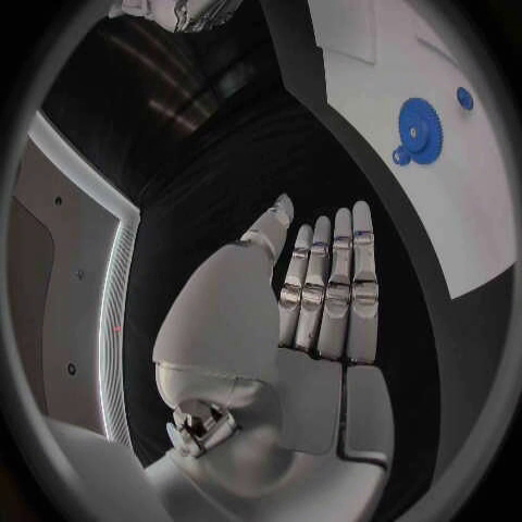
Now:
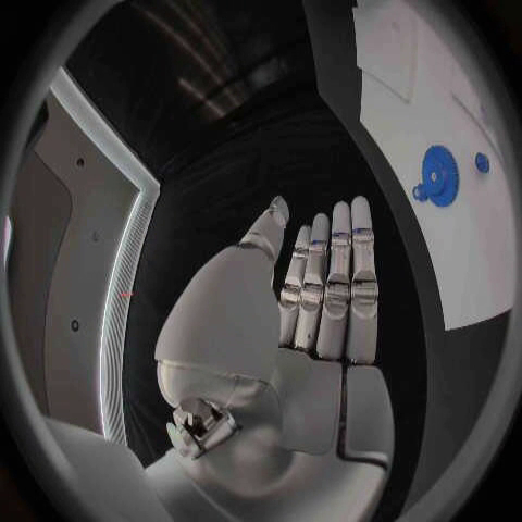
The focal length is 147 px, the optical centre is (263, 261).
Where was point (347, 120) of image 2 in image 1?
[315, 107]
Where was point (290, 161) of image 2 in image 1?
[266, 163]
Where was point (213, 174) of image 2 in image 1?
[191, 190]
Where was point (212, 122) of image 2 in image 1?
[184, 138]
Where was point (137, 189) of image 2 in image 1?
[117, 219]
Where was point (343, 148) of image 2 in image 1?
[317, 140]
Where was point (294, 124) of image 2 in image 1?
[266, 126]
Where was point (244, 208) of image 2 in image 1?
[224, 219]
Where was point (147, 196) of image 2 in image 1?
[128, 224]
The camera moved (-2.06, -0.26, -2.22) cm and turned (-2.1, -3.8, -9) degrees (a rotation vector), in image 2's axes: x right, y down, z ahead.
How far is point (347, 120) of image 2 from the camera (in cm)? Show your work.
Same point in image 1: (315, 107)
Lens distortion: too large to triangulate
Depth by eye ≈ 32.2 cm
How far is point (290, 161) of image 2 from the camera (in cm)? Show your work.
Same point in image 1: (266, 163)
Lens distortion: too large to triangulate
Depth by eye ≈ 80.1 cm
